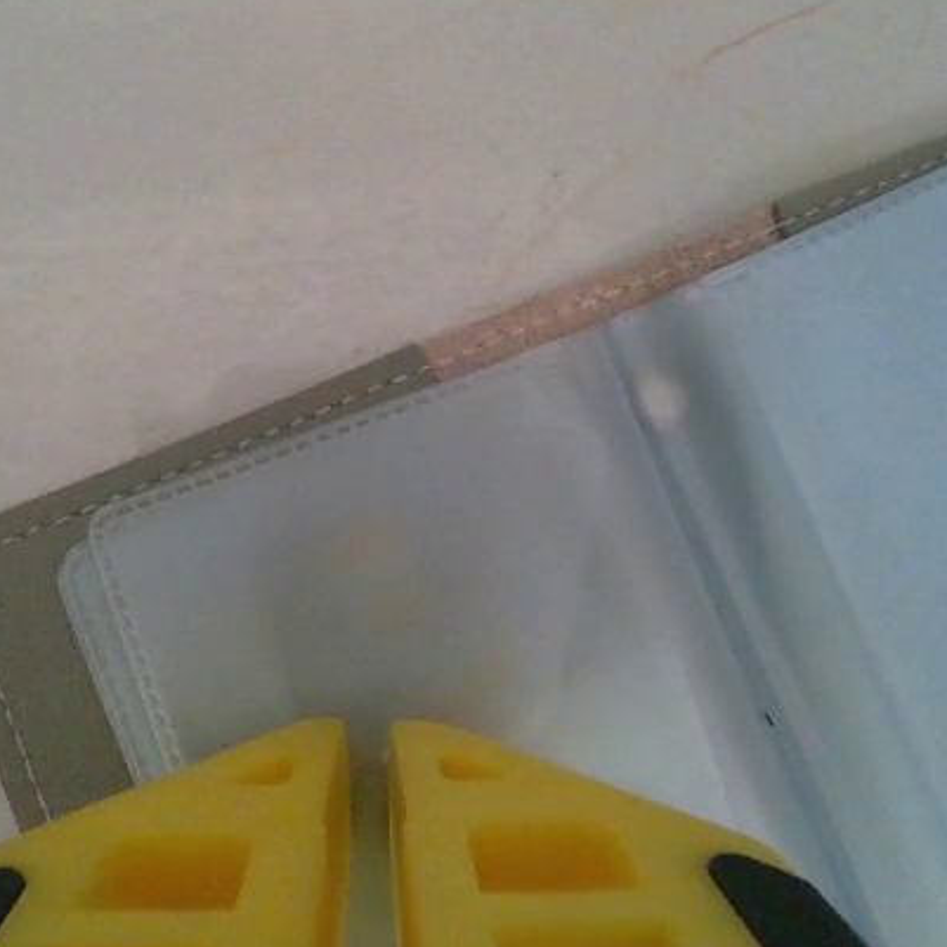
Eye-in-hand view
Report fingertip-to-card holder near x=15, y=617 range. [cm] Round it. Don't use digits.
four centimetres

